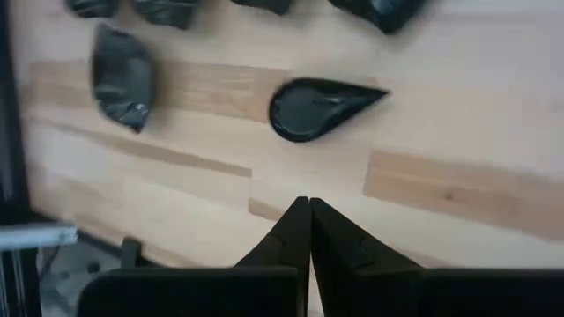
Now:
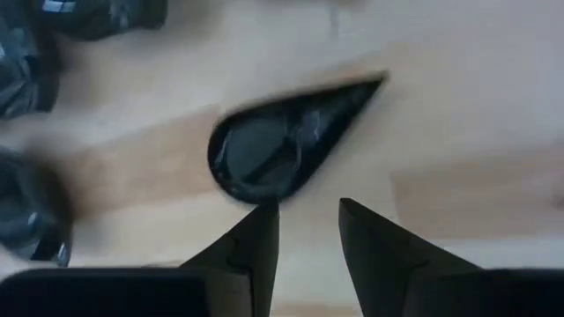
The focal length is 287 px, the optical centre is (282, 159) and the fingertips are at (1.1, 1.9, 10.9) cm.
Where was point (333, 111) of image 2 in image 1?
[354, 100]
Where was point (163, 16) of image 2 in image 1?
[288, 10]
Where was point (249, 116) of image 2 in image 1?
[307, 85]
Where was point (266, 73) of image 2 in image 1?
[325, 64]
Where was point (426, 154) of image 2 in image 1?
[394, 145]
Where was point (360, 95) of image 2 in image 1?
[374, 97]
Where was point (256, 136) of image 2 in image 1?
[305, 99]
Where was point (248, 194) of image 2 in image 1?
[285, 133]
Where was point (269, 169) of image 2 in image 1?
[302, 122]
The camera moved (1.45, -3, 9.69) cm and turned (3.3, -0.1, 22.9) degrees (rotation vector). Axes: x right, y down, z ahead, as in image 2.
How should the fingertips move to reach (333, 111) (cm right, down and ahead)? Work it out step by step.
Same point in image 1: (354, 100)
Lens distortion: small
Corrected for the turn = (354, 100) rotated by (-3.3, 0.1, -22.9) degrees = (329, 94)
Shift in y = 94 − 111 = -17 px
Pixels from centre = 94 − 159 = -65 px
Depth = (focal length × move down − pixels from centre × move ahead) ÷ shift = (287 × (-3) − (-65) × 9.69) ÷ (-17) = (-861 − (-629.85)) ÷ (-17) = -231.15 ÷ (-17) = 13.6 cm
Right of the camera = (x − centre x) × depth ÷ focal length = (333 − 282) × 13.6 ÷ 287 = 2.4 cm
Down from the camera = (y − centre y) × depth ÷ focal length = (111 − 159) × 13.6 ÷ 287 = -2.3 cm
Offset = (right, down, depth) − fingertips = (2.4, -2.3, 13.6) − (1.1, 1.9, 10.9) = (1.3, -4.2, 2.7) cm
Is that point where the fingertips would close? no
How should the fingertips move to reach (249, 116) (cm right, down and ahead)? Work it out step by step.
Same point in image 1: (307, 85)
Lens distortion: small
Corrected for the turn = (307, 85) rotated by (-3.3, 0.1, -22.9) degrees = (280, 98)
Shift in x = 280 − 249 = 31 px
Pixels from centre = 280 − 282 = -2 px
Depth = (focal length × move right − pixels from centre × move ahead) ÷ shift = (287 × 1.45 − (-2) × 9.69) ÷ 31 = (416.15 − (-19.38)) ÷ 31 = 435.53 ÷ 31 = 14.0 cm
Right of the camera = (x − centre x) × depth ÷ focal length = (249 − 282) × 14.0 ÷ 287 = -1.6 cm
Down from the camera = (y − centre y) × depth ÷ focal length = (116 − 159) × 14.0 ÷ 287 = -2.1 cm
Offset = (right, down, depth) − fingertips = (-1.6, -2.1, 14.0) − (1.1, 1.9, 10.9) = (-2.7, -4.0, 3.1) cm
Is that point where the fingertips would close? no
